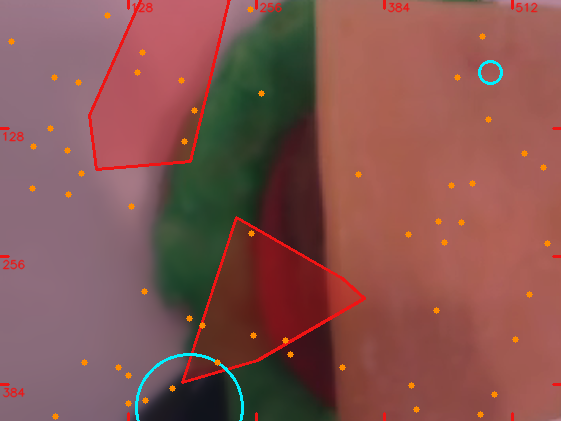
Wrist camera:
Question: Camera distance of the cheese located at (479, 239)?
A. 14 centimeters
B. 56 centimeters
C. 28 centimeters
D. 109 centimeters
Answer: A.

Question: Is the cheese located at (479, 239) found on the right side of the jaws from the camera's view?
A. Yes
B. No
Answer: A.

